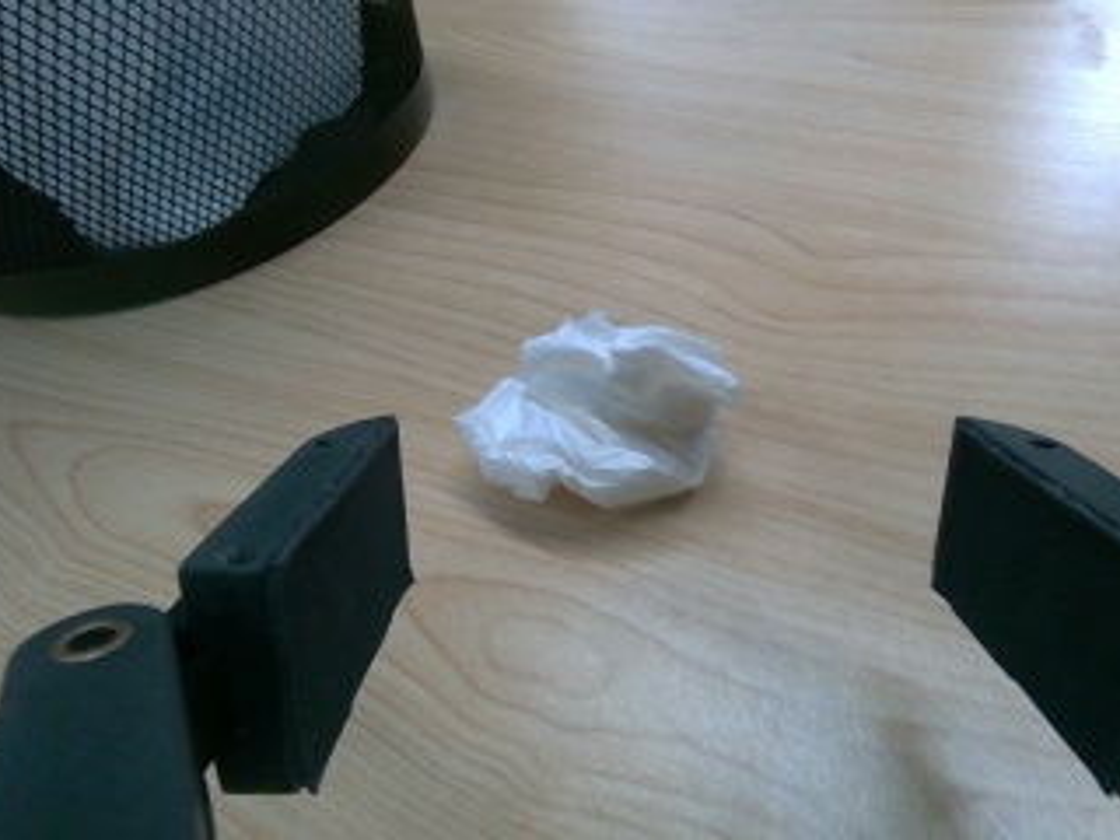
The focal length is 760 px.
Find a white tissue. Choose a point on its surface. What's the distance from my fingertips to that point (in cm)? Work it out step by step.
Where the fingertips would meet: pixel (664, 463), depth ≈ 11.2 cm
White tissue: pixel (593, 425), depth ≈ 14.6 cm
Forward = object depth - fingertip depth = 14.6 - 11.2 = 3.4 cm
Right of the fingertips ≈ -1.1 cm
Down from the fingertips ≈ -0.5 cm
Total distance = sqrt(forward^2 + right^2 + down^2) = sqrt(3.4^2 + (-1.1)^2 + (-0.5)^2) = 3.6 cm
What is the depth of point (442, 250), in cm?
21.9
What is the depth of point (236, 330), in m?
0.209
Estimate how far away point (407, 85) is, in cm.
25.5
